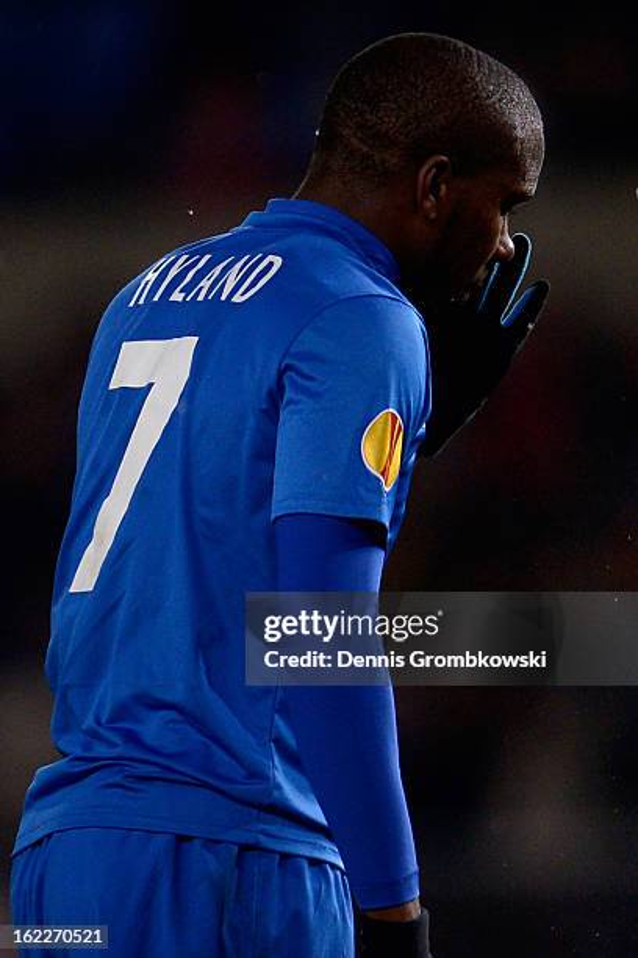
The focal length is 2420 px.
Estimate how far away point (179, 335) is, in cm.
224.0
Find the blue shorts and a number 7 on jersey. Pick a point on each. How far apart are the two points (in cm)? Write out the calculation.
Blue shorts: at (183, 897), depth ≈ 211.6 cm
Number 7 on jersey: at (144, 434), depth ≈ 220.5 cm
Offset across the image ≈ 40.9 cm
Depth offset = 220.5 - 211.6 = 8.9 cm
Total distance = √(offset across the image² + depth offset²) = √(40.9² + 8.9²) = 41.9 cm
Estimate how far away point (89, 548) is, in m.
2.236
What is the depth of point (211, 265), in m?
2.305
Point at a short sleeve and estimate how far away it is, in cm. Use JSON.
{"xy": [352, 410], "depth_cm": 211.2}
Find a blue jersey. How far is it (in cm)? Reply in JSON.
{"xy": [197, 518], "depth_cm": 216.9}
